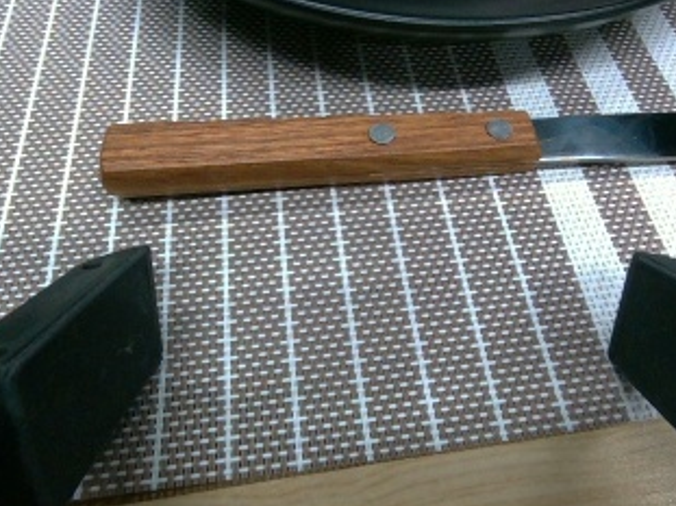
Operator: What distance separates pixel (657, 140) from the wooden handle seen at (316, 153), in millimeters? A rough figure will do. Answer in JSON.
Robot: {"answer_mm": 85}
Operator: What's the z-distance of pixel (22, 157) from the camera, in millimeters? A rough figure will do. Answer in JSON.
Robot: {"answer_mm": 117}
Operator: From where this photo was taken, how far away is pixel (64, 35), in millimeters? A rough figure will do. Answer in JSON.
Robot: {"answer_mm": 137}
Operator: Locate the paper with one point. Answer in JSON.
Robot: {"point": null}
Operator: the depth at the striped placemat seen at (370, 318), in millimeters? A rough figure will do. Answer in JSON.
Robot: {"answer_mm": 99}
